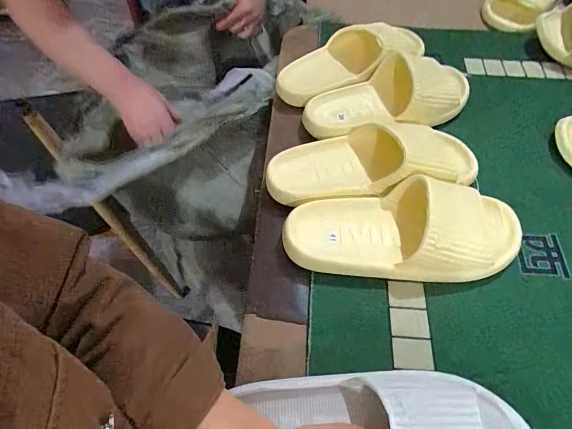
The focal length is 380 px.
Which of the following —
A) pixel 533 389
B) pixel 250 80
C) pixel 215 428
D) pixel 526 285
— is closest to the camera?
pixel 215 428

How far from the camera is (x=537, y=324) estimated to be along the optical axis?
398mm

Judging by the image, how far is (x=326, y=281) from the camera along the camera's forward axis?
419 mm

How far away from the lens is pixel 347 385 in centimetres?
34.2

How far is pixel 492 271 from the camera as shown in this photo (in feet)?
1.358

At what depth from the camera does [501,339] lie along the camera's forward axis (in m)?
0.390

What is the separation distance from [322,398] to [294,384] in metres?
0.027

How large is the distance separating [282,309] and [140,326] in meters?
0.147

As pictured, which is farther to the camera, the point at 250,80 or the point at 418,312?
the point at 250,80

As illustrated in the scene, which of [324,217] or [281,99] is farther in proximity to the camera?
[281,99]

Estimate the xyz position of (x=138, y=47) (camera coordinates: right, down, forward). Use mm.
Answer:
(-295, -332, 758)

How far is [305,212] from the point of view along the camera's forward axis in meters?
0.439

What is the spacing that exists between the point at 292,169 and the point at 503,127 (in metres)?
0.326

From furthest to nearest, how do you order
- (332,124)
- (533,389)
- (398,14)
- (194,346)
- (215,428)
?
1. (398,14)
2. (332,124)
3. (533,389)
4. (194,346)
5. (215,428)

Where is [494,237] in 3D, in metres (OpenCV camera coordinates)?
(0.228, 0.026, 0.418)

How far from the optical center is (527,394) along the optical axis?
1.189 ft

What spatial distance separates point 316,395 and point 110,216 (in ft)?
1.902

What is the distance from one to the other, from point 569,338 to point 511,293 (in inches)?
2.55

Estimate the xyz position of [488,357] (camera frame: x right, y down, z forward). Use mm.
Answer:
(203, 143, 382)

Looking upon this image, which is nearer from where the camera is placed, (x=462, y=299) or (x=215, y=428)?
(x=215, y=428)

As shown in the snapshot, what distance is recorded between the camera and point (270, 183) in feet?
1.496

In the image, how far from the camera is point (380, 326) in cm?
39.3

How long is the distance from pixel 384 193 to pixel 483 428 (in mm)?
250
